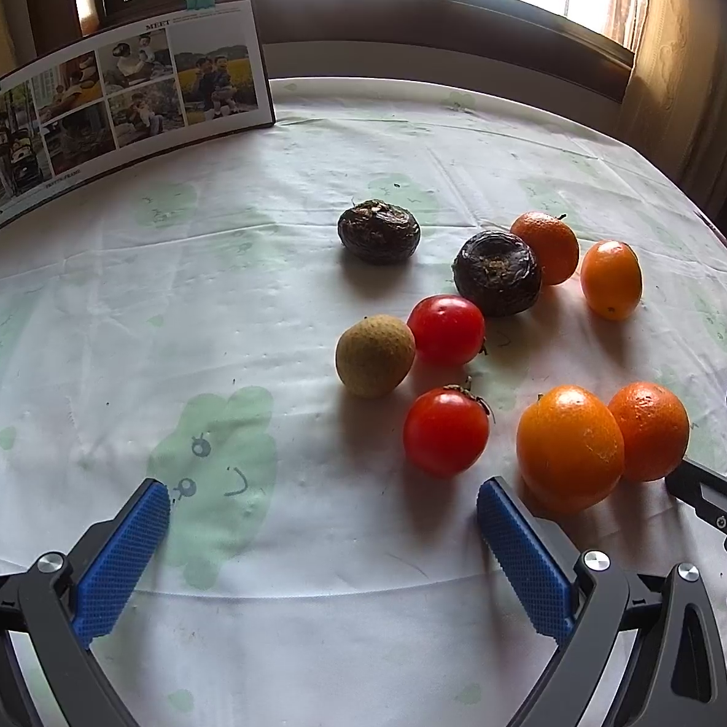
(1) Tell me how far it is between the worktop @ (263,619) and the photo board @ (122,104). Measure in cm.
Solution: 36.8 centimetres
(2) Does the tan fruit surpass 5 centimetres in width? Write 1 for yes and 0 for no.
Solution: 0
(3) What depth would a depth sensor at the camera report for the tan fruit in cm?
Solution: 11.1 centimetres
(4) Is the worktop or is the photo board the farther one from the camera?
Solution: The photo board
